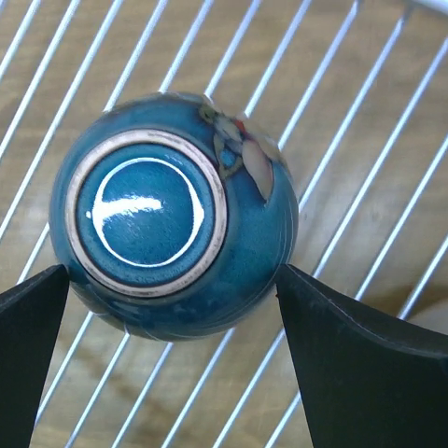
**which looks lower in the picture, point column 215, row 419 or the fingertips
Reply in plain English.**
Point column 215, row 419 is lower in the picture.

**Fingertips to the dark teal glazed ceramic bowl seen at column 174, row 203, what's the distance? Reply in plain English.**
The straight-line distance between the gripper tips and the dark teal glazed ceramic bowl seen at column 174, row 203 is 38 millimetres.

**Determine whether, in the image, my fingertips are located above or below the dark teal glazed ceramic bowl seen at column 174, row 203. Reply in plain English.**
In the image, the fingertips are below the dark teal glazed ceramic bowl seen at column 174, row 203.

